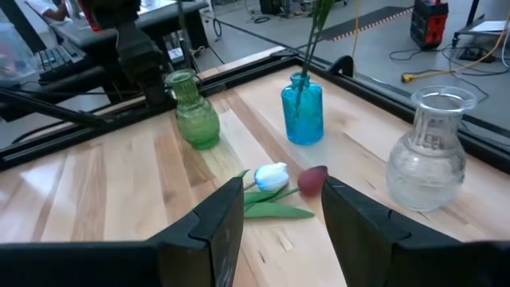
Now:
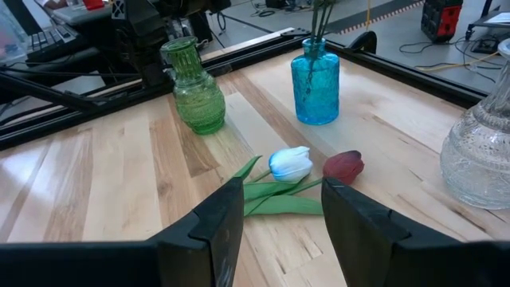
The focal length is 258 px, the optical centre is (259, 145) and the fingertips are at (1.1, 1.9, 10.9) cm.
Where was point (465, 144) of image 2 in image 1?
[399, 164]
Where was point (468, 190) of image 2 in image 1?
[405, 197]
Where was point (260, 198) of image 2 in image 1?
[247, 205]
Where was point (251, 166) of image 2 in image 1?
[242, 176]
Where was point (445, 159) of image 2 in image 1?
[388, 174]
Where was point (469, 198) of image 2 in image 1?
[406, 203]
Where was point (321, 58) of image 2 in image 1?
[307, 89]
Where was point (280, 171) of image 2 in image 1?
[263, 182]
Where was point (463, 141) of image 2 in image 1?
[398, 162]
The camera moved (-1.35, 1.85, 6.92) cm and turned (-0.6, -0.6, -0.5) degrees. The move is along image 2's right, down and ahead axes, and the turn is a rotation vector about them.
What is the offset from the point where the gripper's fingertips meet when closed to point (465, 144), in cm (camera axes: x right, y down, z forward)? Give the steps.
Match in image 1: (399, 164)
Lens distortion: small
Corrected for the turn = (399, 164) rotated by (0.6, 0.6, 0.5) degrees = (402, 163)
Shift in x = 402 - 465 = -63 px
Pixels from centre = 402 - 259 = 143 px
Depth = (focal length * move right - pixels from centre * move ahead) / shift = (258 * (-1.35) - 143 * 6.92) / (-63) = (-348.3 - 989.56) / (-63) = -1337.86 / (-63) = 21.2 cm
Right of the camera ≈ 17.2 cm
Down from the camera ≈ -0.1 cm
Offset = (right, down, depth) - fingertips = (17.2, -0.1, 21.2) - (1.1, 1.9, 10.9) = (16.1, -2.0, 10.3) cm
Between the fingers? no
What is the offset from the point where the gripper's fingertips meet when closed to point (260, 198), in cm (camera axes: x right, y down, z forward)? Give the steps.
Match in image 1: (247, 205)
Lens distortion: small
Corrected for the turn = (247, 205) rotated by (0.6, 0.6, 0.5) degrees = (249, 202)
Shift in x = 249 - 260 = -11 px
Pixels from centre = 249 - 259 = -10 px
Depth = (focal length * move right - pixels from centre * move ahead) / shift = (258 * (-1.35) - (-10) * 6.92) / (-11) = (-348.3 - (-69.2)) / (-11) = -279.1 / (-11) = 25.4 cm
Right of the camera = (x - centre x) * depth / focal length = (260 - 259) * 25.4 / 258 = 0.1 cm
Down from the camera = (y - centre y) * depth / focal length = (198 - 145) * 25.4 / 258 = 5.2 cm
Offset = (right, down, depth) - fingertips = (0.1, 5.2, 25.4) - (1.1, 1.9, 10.9) = (-1.0, 3.3, 14.5) cm
Between the fingers? no
